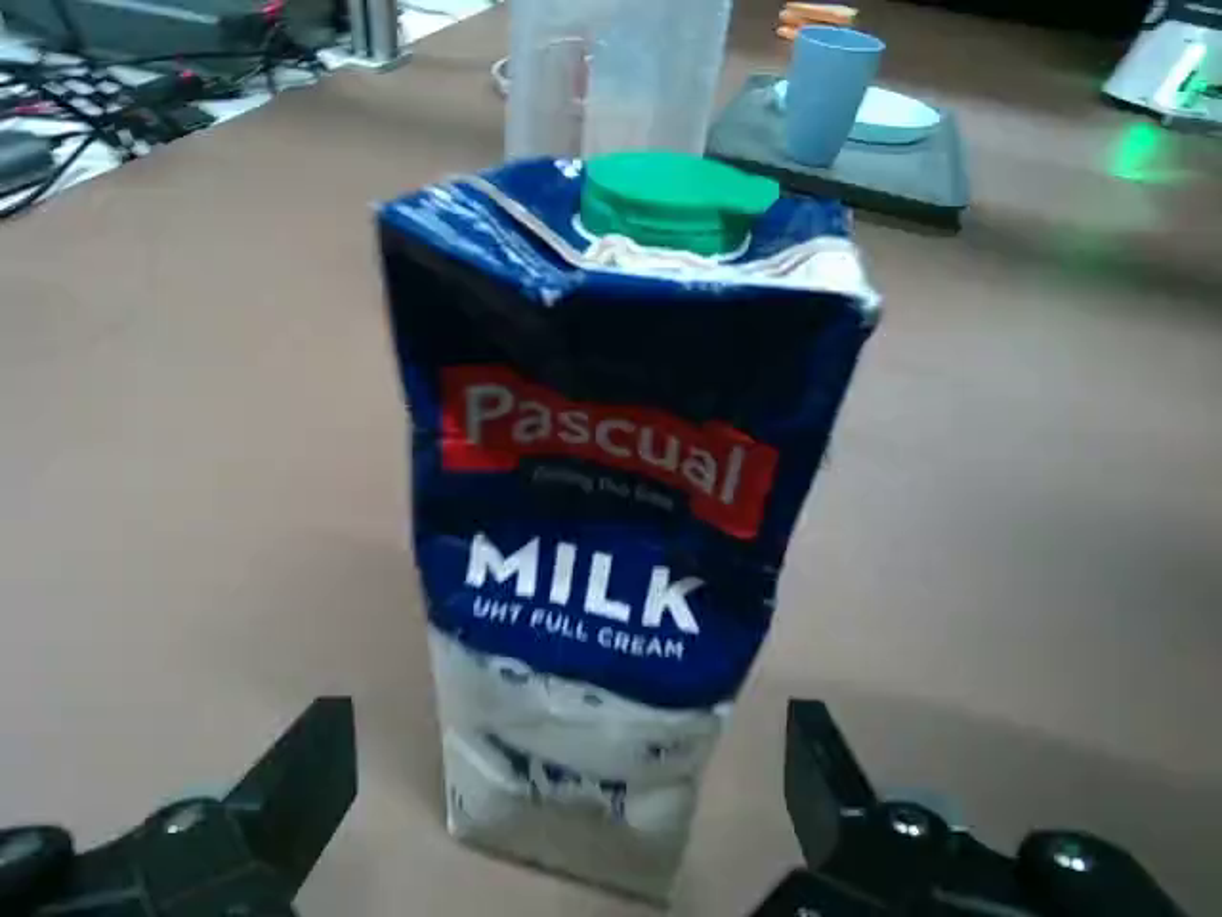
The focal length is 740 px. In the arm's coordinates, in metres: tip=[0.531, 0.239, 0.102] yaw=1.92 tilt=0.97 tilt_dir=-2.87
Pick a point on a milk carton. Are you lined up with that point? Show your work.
Milk carton: at (623, 518)
Going straight down, the gripper lands at: (573, 731)
Error right in the picture ≈ 0.006 m
Error up in the picture ≈ 0.011 m
Picture right, in the arm's axes = (cos(yaw), sin(yaw)) = (cos(1.92), sin(1.92)) = (-0.342, 0.940)
Picture up, in the arm's axes = (-sin(yaw), cos(yaw)) = (-0.940, -0.342)
Move = error right × picture right + error up × picture up = 0.006 × (-0.342, 0.940) + 0.011 × (-0.940, -0.342) = (-0.012, 0.002) m
Target = tip + move = (0.531, 0.239) + (-0.012, 0.002) = (0.519, 0.241) m
Length of the move = √((-0.012)² + 0.002²) = 0.012 m
Lined up (within 0.02 m)? 0.012 < 0.02, so yes
